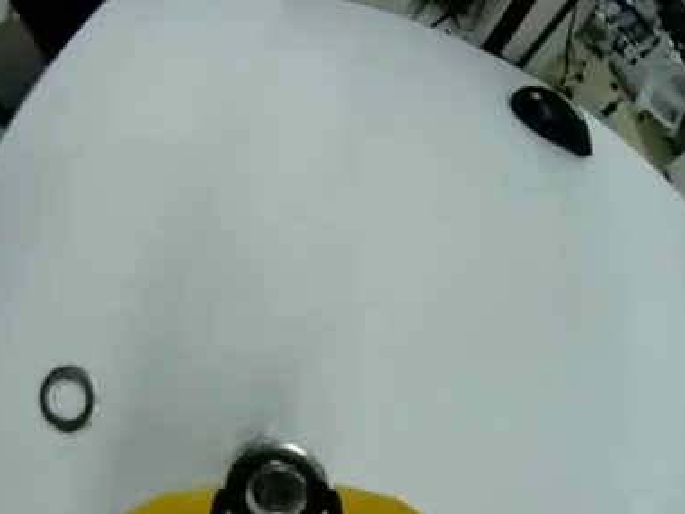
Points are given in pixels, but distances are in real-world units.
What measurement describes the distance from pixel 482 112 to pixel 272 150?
20.3 centimetres

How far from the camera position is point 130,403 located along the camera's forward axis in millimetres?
155

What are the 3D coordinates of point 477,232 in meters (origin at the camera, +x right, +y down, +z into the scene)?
(0.094, -0.019, 0.256)

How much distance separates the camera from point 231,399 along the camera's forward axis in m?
0.17

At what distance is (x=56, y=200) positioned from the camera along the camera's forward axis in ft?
0.60

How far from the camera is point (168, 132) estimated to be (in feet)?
0.72

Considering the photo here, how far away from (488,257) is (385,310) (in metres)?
0.09

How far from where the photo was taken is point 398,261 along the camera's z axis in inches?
8.96

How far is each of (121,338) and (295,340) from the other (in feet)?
0.30

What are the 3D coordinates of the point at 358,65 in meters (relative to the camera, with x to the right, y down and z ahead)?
(0.020, -0.161, 0.294)

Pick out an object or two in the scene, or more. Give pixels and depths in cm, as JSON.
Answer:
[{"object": "held washer", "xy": [272, 487], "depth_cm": 11.0}]

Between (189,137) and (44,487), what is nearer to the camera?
(44,487)

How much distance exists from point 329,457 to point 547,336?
0.18m

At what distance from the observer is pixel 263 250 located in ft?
0.68

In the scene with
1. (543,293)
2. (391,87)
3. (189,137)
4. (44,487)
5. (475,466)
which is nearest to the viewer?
(44,487)

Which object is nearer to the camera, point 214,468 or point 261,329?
point 214,468

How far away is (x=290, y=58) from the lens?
277 millimetres

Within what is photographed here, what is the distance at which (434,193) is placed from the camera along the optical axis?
0.26 metres
